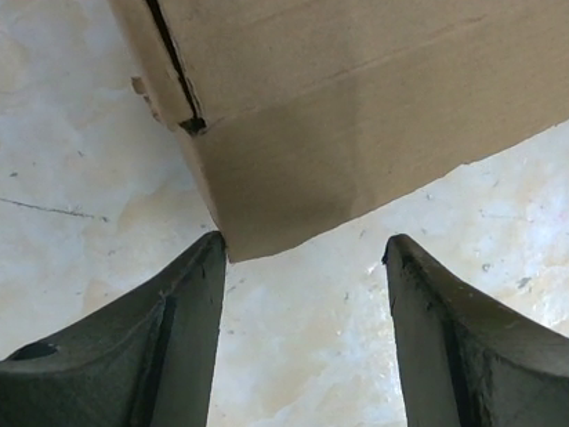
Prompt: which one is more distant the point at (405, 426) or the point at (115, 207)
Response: point at (405, 426)

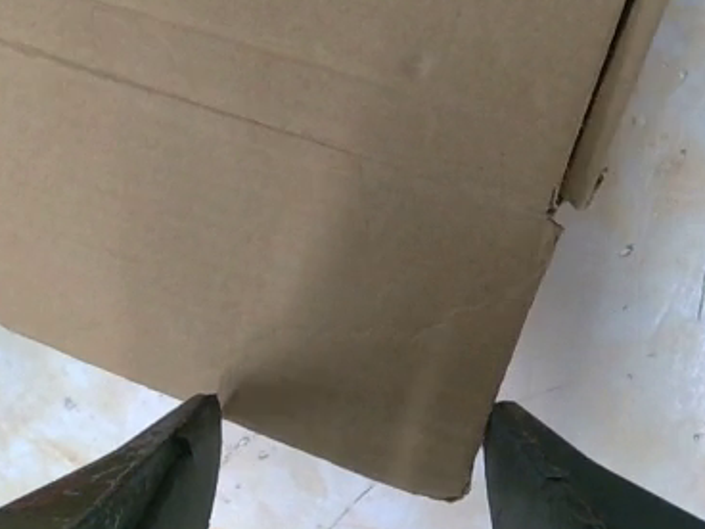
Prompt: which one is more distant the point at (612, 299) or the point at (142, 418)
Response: point at (142, 418)

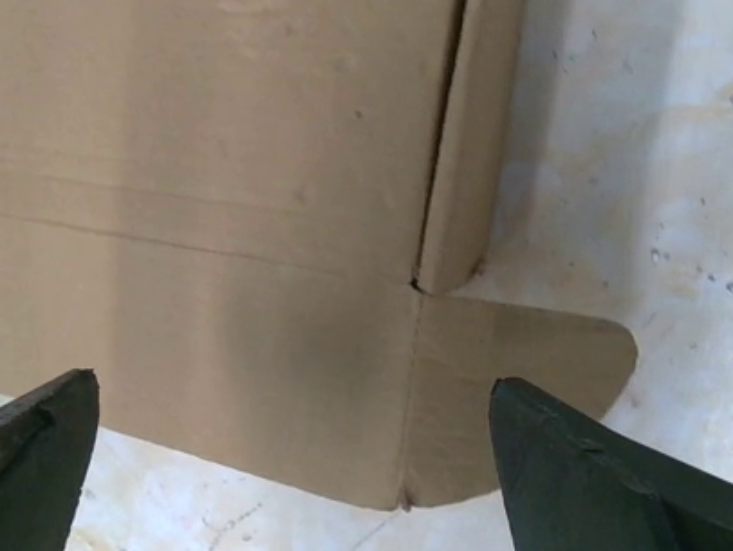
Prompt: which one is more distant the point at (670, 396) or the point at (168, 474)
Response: point at (168, 474)

